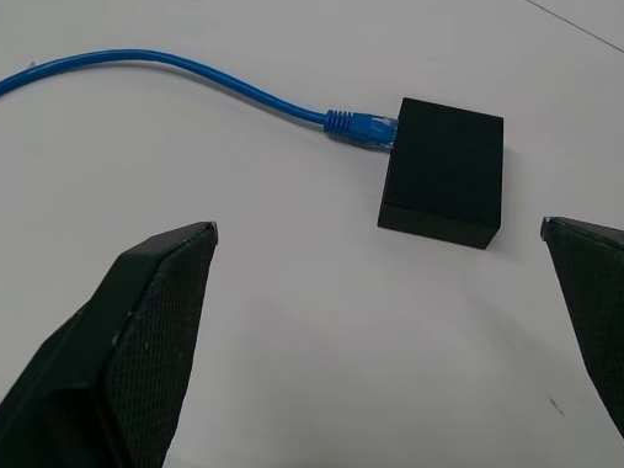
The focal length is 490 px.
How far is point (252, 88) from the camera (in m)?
0.204
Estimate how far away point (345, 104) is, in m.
0.205
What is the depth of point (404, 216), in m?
0.167
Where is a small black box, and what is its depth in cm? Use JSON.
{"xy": [443, 182], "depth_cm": 16.9}
